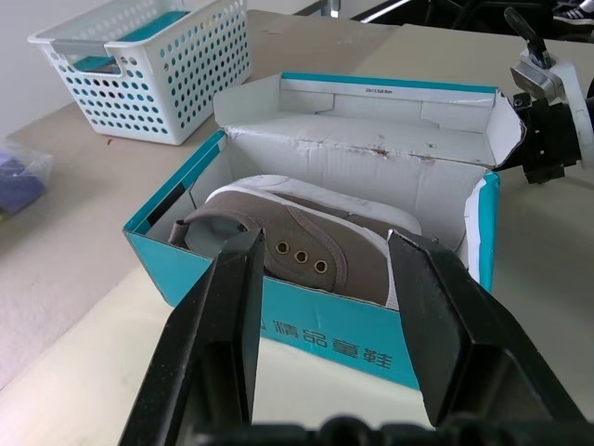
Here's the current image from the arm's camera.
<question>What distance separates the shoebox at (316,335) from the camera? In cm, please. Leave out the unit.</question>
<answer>21.7</answer>
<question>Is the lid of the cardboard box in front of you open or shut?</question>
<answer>It's open.</answer>
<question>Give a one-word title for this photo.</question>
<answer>Shoebox</answer>
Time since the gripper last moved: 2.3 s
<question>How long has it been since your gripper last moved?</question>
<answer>2.3 s</answer>
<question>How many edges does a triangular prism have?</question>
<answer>Nine edges.</answer>
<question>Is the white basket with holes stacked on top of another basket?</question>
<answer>No, it isn't.</answer>
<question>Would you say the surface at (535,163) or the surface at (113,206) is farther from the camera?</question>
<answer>surface at (113,206)</answer>
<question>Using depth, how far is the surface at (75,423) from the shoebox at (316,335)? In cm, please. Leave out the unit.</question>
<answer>16.7</answer>
